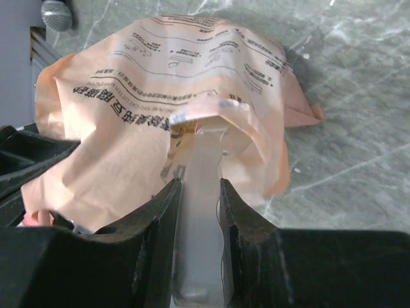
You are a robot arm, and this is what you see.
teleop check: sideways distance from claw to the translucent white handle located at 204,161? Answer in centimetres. 0.2 cm right
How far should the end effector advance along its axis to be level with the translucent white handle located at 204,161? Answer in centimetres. 0.8 cm
